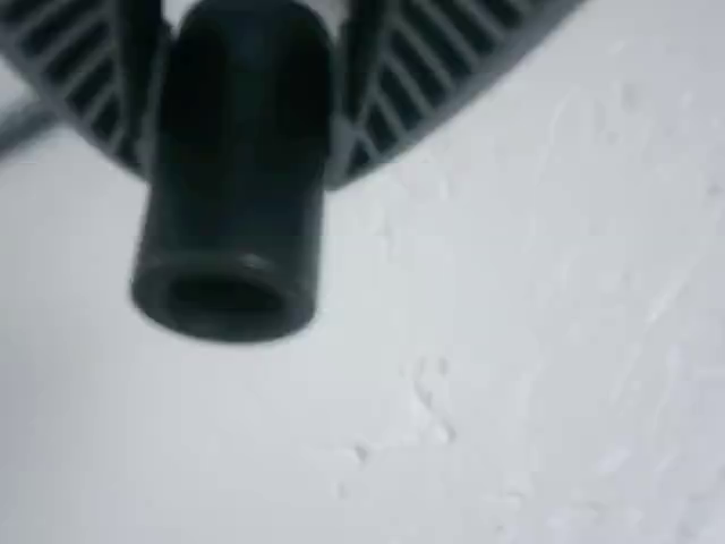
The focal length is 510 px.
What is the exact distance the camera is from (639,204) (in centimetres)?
23.2

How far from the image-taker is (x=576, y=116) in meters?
0.221

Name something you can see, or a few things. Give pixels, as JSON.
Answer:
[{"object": "black sleeve", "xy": [232, 192]}]

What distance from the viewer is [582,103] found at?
0.723ft

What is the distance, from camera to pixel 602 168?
0.745ft

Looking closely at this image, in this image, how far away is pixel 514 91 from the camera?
21.6 centimetres
